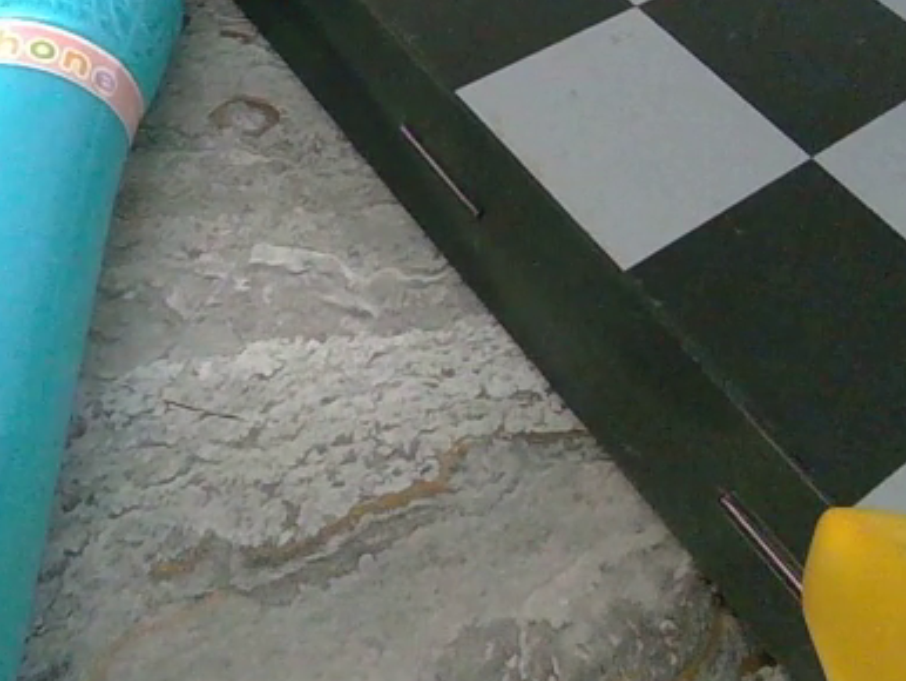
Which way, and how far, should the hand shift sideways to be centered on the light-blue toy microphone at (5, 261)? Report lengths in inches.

2.0 in to the left

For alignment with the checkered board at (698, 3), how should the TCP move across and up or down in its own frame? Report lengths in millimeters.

62 mm to the right / 37 mm up

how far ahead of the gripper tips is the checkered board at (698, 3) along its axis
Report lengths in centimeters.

9.4 cm

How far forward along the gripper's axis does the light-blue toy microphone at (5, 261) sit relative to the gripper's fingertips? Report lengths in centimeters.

4.7 cm

